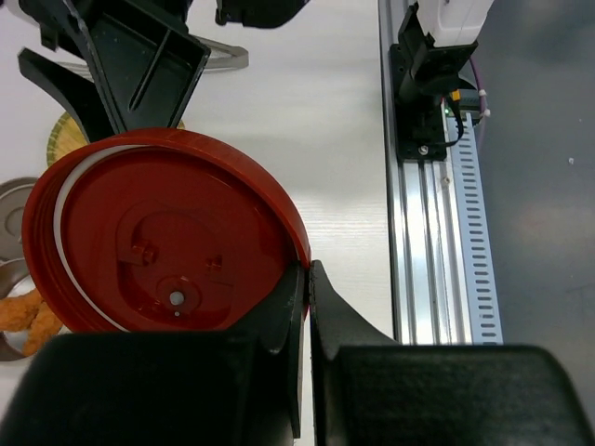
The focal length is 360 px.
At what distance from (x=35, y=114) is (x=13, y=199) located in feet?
0.42

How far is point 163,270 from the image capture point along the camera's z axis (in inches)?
6.24

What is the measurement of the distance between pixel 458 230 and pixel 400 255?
9.0 cm

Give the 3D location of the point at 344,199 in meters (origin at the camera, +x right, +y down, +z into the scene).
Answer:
(0.057, -0.033, 0.493)

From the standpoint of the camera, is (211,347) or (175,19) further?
(175,19)

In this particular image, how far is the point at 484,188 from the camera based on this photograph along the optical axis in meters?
0.51

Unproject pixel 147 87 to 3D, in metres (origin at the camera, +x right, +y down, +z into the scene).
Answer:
(-0.084, -0.074, 0.196)

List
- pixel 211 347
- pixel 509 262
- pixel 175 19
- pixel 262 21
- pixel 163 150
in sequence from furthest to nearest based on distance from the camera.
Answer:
pixel 509 262 → pixel 262 21 → pixel 175 19 → pixel 163 150 → pixel 211 347

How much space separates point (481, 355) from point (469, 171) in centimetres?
53.7

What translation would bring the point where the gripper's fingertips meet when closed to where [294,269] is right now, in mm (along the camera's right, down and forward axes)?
(-4, -3, -20)

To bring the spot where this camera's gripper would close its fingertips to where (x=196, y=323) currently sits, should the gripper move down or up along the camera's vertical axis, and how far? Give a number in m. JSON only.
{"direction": "down", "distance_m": 0.028}

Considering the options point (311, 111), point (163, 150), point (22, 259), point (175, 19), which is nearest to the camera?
point (163, 150)

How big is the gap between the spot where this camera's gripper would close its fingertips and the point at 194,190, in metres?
0.05

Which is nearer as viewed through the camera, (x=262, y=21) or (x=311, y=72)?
(x=262, y=21)

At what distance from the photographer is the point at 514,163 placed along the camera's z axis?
52.1cm

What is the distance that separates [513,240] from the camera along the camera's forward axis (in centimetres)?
48.7

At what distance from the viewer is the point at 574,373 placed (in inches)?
17.40

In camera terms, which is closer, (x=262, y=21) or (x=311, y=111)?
(x=262, y=21)

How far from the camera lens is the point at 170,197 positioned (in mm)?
138

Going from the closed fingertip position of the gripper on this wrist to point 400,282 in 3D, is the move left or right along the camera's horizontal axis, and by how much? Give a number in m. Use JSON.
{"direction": "right", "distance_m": 0.124}

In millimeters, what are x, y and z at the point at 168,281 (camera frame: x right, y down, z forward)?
(-59, 25, 159)

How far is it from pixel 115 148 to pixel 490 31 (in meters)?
0.66

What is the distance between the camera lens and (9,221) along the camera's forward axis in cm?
45.1

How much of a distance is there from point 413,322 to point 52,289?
395 millimetres

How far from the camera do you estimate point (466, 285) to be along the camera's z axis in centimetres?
46.5

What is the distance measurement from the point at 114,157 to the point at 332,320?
0.10m

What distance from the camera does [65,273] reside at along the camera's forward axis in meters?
0.16
